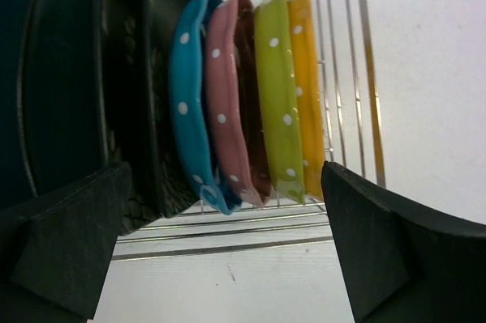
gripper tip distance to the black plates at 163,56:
9.4 centimeters
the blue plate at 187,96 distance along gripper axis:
6.1 centimeters
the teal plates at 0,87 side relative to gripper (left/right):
left
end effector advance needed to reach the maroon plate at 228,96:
6.7 centimeters
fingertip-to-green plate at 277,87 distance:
8.3 centimeters
